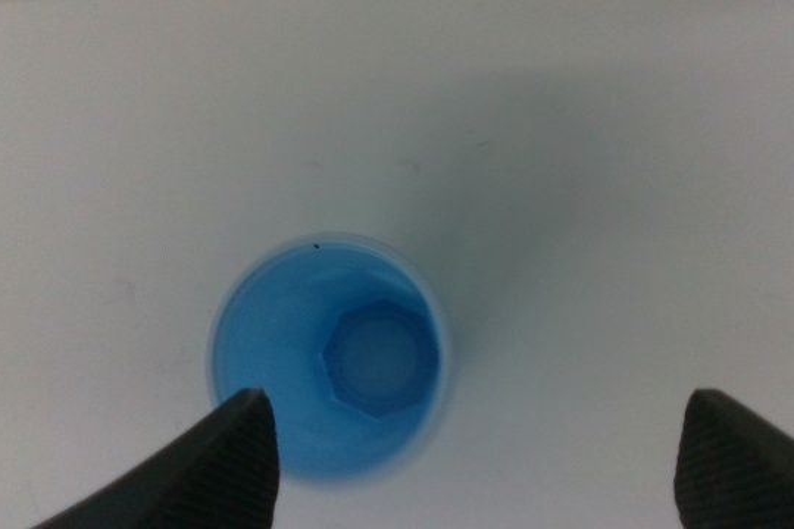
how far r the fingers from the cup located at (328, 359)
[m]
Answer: 0.153 metres
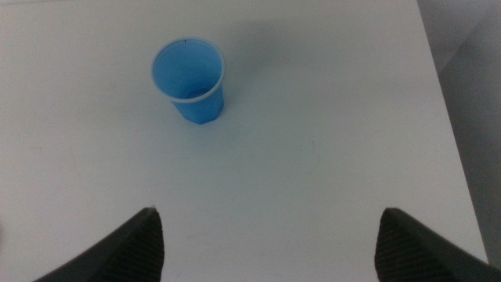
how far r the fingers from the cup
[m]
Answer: 0.311 metres
